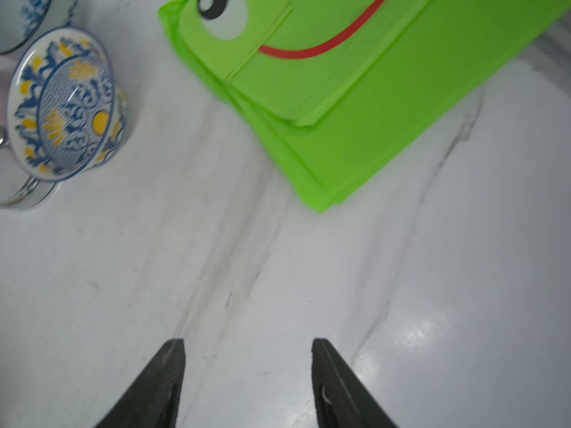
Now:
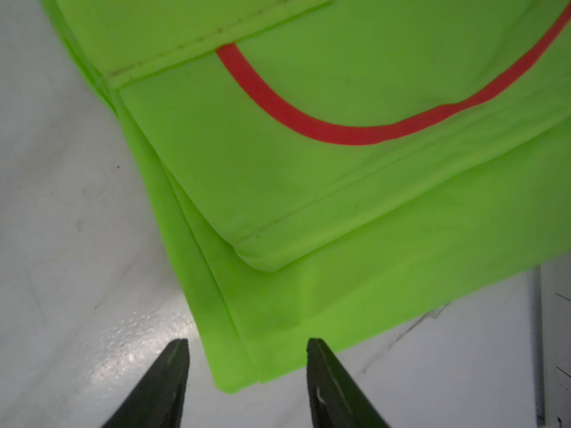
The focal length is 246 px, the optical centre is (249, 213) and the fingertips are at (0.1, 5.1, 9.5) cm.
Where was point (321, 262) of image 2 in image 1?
[341, 112]
